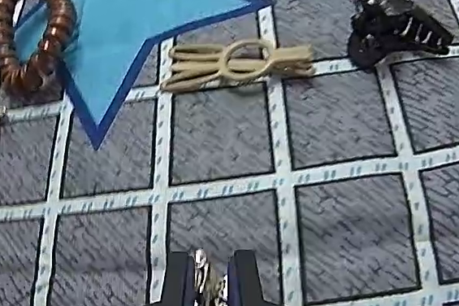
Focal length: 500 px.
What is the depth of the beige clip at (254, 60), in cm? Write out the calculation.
Physical size ~ 5.4 cm
Endpoints: (167, 70), (313, 54)
Size in the image = sqrt((313 - 167)**2 + (70 - 54)**2) = 147 px
Depth = focal length * physical size / size in the image = 500 * 5.4 / 147 = 18.4 cm
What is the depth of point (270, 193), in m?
0.152
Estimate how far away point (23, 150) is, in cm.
18.2
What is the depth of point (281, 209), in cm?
14.8
